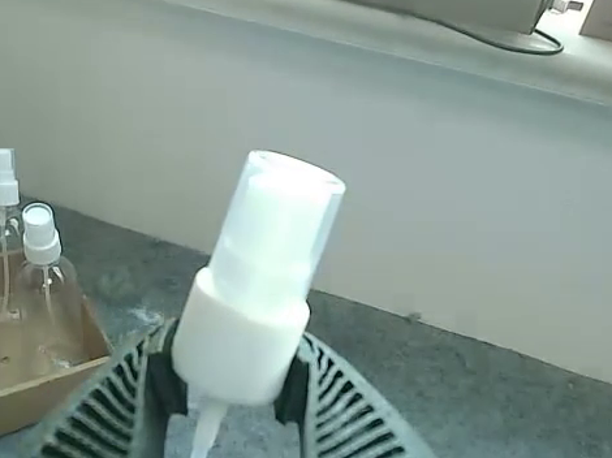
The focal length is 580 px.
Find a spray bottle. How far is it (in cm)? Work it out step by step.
Pixel: (245, 315)
Edges: (178, 330), (286, 371)
Size in pixels = √((286 - 178)² + (371 - 330)²) = 116 px
Actual size ≈ 2.2 cm
Depth = focal length × actual size / size in pixels = 580 × 2.2 / 116 = 11.0 cm
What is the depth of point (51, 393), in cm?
39.0
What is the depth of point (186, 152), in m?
0.538
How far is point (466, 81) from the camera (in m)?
0.422
